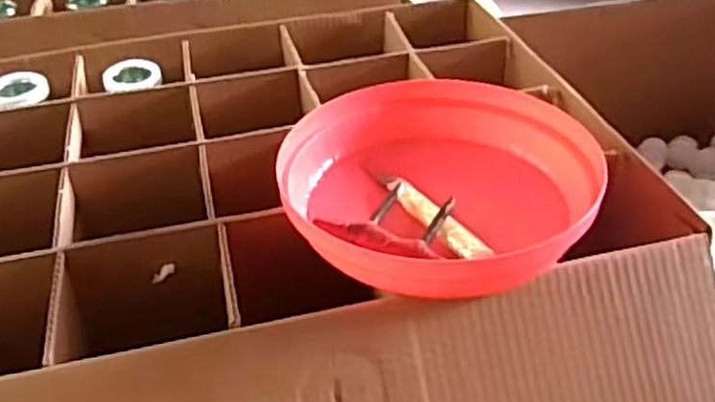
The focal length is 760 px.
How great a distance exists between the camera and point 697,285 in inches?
20.86

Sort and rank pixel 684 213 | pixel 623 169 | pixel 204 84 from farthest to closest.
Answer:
1. pixel 204 84
2. pixel 623 169
3. pixel 684 213

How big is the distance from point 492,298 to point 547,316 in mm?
41

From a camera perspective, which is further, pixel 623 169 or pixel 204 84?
pixel 204 84

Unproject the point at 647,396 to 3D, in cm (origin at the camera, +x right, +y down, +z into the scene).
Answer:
(19.9, 13.4, 52.1)

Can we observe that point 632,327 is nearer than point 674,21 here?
Yes

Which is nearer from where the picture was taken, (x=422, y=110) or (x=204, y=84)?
(x=422, y=110)

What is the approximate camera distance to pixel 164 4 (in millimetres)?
920

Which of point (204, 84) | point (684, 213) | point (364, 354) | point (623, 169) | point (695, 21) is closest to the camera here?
point (364, 354)

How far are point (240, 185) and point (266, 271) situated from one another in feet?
0.331

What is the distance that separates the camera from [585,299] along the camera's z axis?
51.6 cm

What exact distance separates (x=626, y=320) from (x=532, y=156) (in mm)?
144

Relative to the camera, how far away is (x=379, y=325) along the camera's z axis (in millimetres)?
490

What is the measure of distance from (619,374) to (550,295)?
74 mm

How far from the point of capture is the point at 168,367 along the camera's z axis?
475 millimetres

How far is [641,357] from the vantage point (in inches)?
20.54

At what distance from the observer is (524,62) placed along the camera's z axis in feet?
2.594

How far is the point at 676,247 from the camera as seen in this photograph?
20.86 inches

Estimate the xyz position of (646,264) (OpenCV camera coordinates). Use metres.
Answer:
(0.200, 0.044, 0.527)

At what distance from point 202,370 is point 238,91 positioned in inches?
13.63

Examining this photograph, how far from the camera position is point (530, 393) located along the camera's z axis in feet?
1.657

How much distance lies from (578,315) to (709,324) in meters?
0.096

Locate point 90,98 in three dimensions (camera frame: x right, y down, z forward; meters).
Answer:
(-0.254, -0.097, 0.723)
